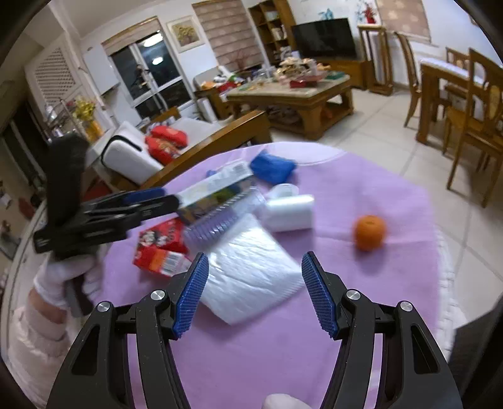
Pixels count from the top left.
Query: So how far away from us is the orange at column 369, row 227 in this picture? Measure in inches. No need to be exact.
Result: 7 in
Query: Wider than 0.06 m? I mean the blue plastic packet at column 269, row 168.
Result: nope
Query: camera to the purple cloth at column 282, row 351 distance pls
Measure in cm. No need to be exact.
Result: 15 cm
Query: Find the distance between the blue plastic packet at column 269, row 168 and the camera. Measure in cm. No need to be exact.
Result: 31 cm
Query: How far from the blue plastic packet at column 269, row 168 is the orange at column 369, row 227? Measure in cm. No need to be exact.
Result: 18 cm
